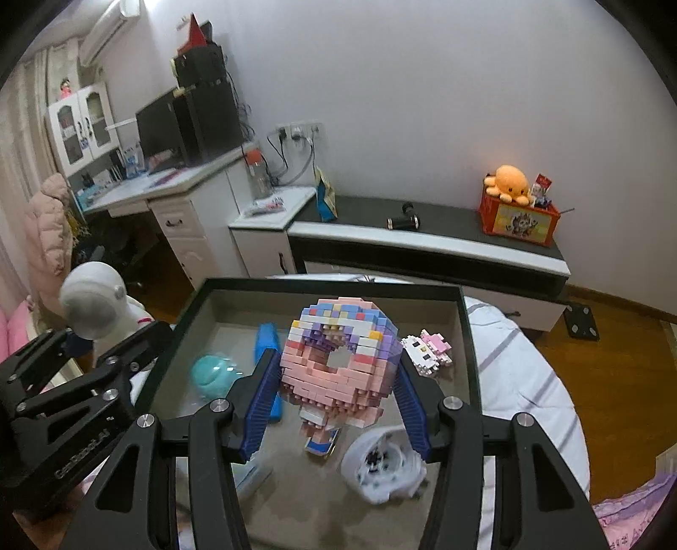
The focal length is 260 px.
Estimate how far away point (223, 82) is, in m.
0.838
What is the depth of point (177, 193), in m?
0.865
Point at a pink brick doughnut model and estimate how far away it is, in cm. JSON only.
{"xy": [332, 398], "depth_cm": 9.4}
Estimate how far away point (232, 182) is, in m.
1.076
